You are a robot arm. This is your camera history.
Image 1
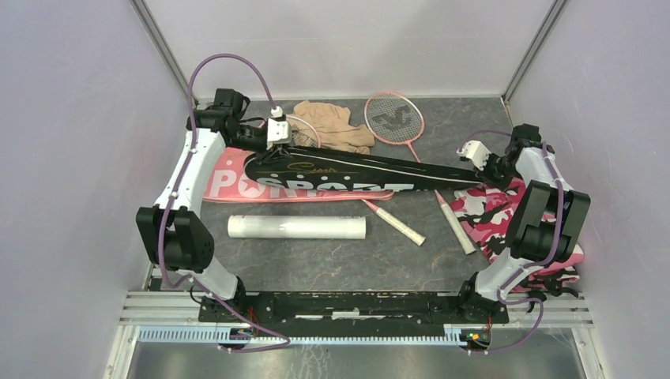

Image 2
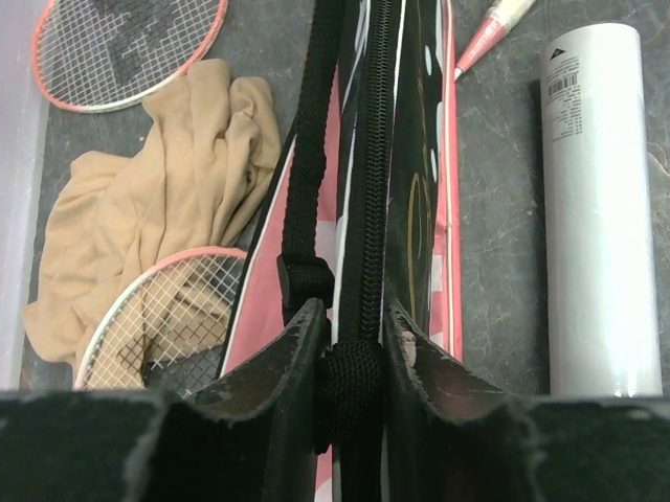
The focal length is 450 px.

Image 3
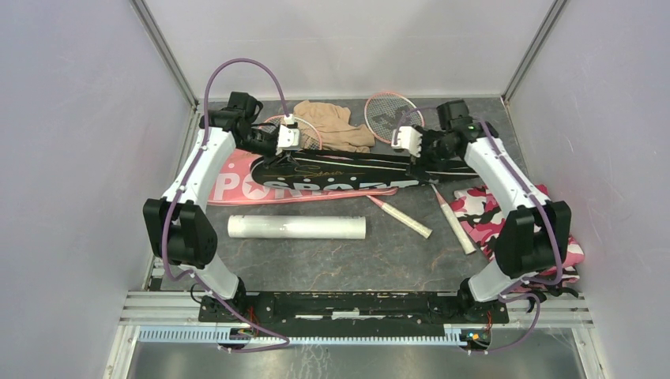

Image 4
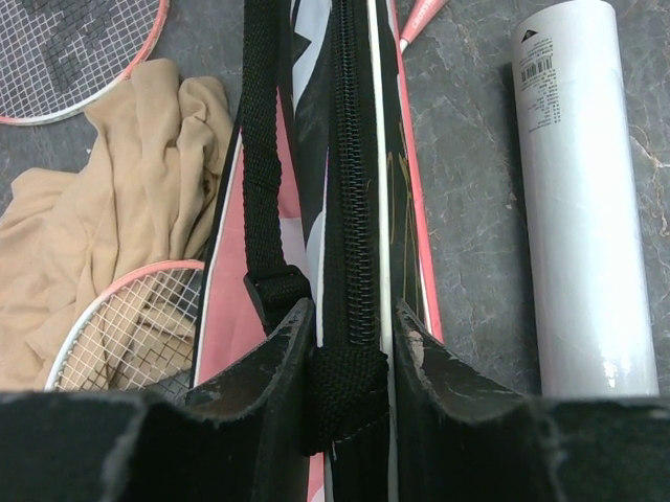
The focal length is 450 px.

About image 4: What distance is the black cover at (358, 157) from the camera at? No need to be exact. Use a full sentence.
The distance from the camera to the black cover at (358, 157) is 14cm.
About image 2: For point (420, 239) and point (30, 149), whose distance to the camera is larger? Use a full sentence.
Between point (420, 239) and point (30, 149), the one lying at greater depth is point (30, 149).
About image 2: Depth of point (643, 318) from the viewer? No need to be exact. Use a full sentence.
Point (643, 318) has a depth from the camera of 27cm.
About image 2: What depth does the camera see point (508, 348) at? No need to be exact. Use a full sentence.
The distance between the camera and point (508, 348) comes out to 34cm.
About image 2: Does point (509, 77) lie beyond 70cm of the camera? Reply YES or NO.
NO
